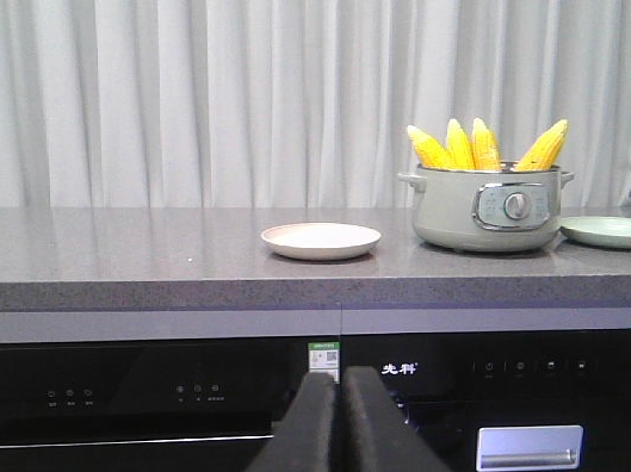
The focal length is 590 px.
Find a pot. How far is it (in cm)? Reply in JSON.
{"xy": [487, 211], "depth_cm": 89.4}
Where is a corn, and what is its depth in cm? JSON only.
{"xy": [539, 157], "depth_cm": 98.2}
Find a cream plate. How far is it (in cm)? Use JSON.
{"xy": [585, 229], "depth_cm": 108.9}
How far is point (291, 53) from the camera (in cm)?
133.1
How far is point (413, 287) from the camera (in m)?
0.821
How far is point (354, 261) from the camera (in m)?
0.898
